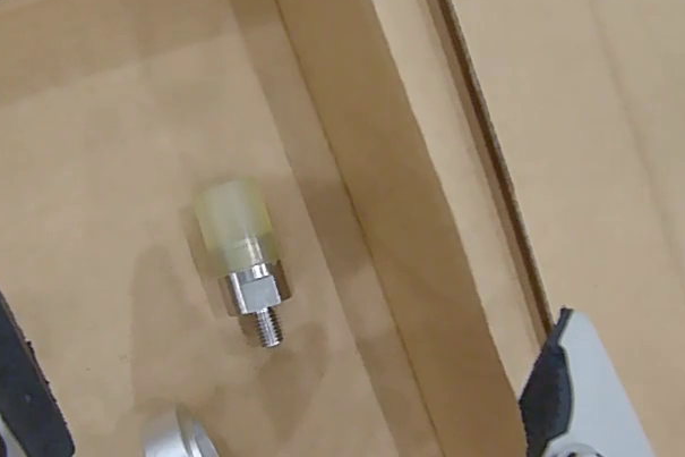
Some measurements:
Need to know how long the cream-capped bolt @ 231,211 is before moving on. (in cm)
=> 6.2cm.
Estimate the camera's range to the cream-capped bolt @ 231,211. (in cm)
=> 19.2cm.
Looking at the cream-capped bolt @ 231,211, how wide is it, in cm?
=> 2.2cm.
